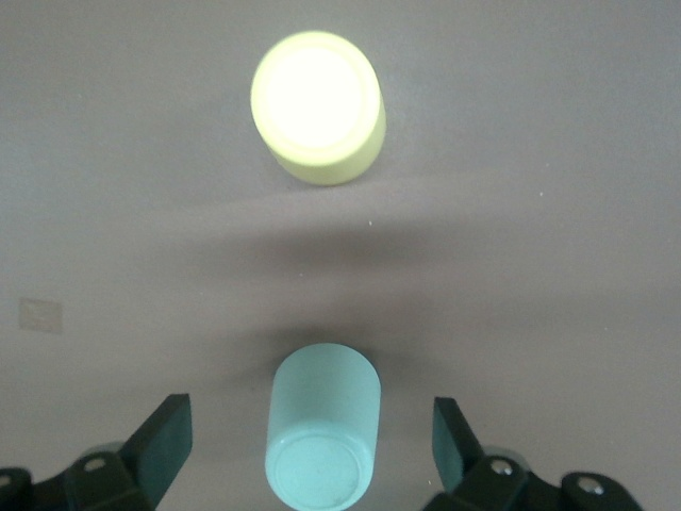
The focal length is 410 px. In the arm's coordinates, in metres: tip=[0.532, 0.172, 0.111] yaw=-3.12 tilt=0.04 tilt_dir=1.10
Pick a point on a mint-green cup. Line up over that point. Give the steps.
Mint-green cup: pixel (325, 407)
Going straight down, the gripper lands at: (329, 319)
Offset right in the picture ≈ 0.000 m
Offset up in the picture ≈ -0.027 m
Picture right, in the arm's axes = (cos(yaw), sin(yaw)) = (cos(-3.12), sin(-3.12)) = (-1.000, -0.022)
Picture up, in the arm's axes = (-sin(yaw), cos(yaw)) = (0.022, -1.000)
Move = offset right × picture right + offset up × picture up = 0.000 × (-1.000, -0.022) + (-0.027) × (0.022, -1.000) = (-0.001, 0.027) m
Target = tip + move = (0.532, 0.172) + (-0.001, 0.027) = (0.531, 0.199) m
Length of the move = √((-0.001)² + 0.027²) = 0.027 m
Lined up before moving (within 0.02 m)? 0.027 ≥ 0.02, so no
